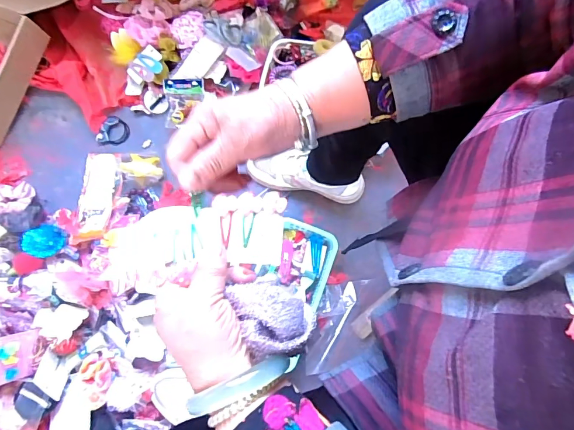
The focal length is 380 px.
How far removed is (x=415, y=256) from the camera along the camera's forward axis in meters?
0.27

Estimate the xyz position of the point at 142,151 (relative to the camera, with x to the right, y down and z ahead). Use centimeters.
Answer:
(-31.1, -13.7, 82.9)

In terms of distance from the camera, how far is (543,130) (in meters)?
0.20

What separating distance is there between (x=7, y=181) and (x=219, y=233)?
2.393 ft

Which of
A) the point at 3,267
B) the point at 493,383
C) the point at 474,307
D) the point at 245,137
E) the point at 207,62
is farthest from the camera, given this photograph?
the point at 207,62

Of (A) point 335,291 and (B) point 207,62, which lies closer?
(A) point 335,291

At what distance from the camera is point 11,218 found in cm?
76.1

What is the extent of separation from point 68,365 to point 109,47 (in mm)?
688

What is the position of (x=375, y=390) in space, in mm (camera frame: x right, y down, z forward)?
(81, 160, 350)

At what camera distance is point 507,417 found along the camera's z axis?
16.3 centimetres

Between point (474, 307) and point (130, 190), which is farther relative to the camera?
point (130, 190)

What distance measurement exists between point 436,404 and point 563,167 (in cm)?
13.2

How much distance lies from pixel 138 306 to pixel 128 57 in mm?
565

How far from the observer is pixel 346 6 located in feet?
3.07

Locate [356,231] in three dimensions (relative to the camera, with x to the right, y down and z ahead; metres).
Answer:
(0.148, 0.034, 0.811)

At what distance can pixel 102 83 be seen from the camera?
0.85 metres

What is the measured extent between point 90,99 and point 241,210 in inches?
27.62

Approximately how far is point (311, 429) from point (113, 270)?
0.55 meters

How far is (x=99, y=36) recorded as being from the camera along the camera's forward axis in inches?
35.18

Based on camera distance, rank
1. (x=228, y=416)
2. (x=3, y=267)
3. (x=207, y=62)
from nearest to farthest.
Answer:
(x=228, y=416), (x=3, y=267), (x=207, y=62)

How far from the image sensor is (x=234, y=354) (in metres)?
0.25

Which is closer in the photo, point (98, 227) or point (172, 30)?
point (98, 227)

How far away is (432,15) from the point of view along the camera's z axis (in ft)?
0.94
